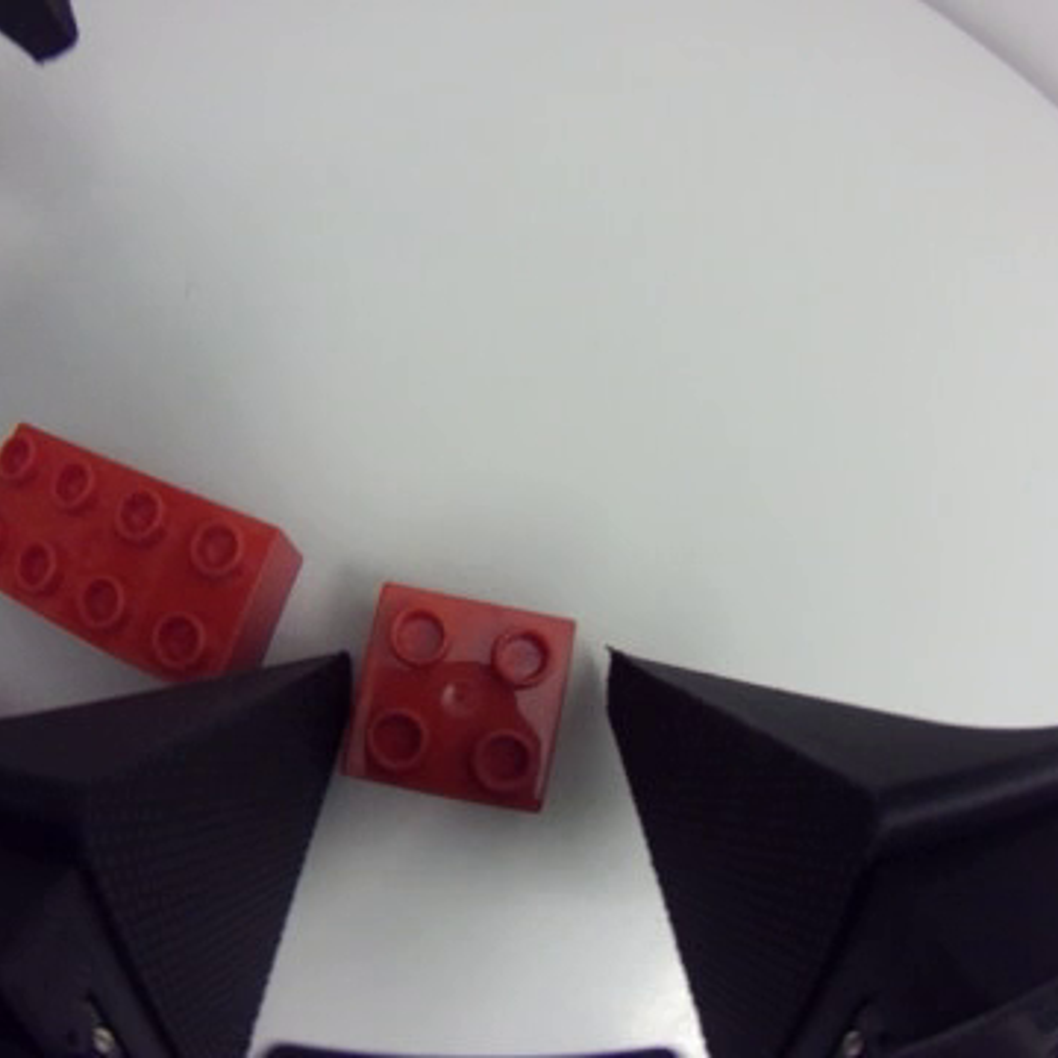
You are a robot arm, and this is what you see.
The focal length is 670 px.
> For a two-finger grasp, how wide is the small red square brick at (462, 692), in cm? Format: JSON
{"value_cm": 3.3}
> What's the range from the camera to the small red square brick at (462, 692), in cm? Format: JSON
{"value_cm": 10.2}
